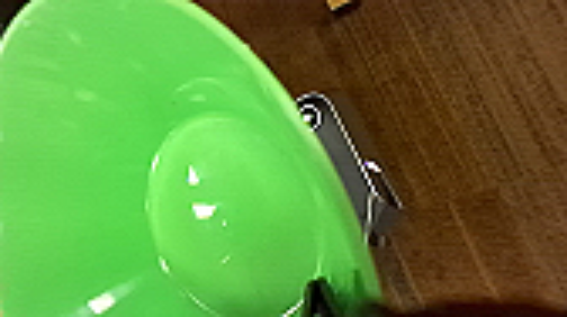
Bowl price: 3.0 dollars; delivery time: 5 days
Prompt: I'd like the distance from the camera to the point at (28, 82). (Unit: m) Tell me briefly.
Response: Looks like 0.149 metres.

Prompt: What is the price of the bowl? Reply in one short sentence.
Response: The bowl costs 3.0 dollars.

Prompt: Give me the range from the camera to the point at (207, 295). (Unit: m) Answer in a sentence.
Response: I'd say 0.181 metres.

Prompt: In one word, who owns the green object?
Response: Unknown

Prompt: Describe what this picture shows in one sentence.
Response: A shiny bright green bowl fills the left side of the view, with a grey object partly hidden behind its edge on a brown wooden surface.

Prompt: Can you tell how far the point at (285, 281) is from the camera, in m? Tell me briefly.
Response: Looks like 0.165 metres.

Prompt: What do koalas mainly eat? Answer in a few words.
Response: Eucalyptus leaves

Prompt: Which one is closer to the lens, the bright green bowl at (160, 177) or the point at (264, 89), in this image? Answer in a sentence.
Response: I'd say the point at (264, 89).

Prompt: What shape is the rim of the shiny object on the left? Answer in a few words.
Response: Rounded, like an oval

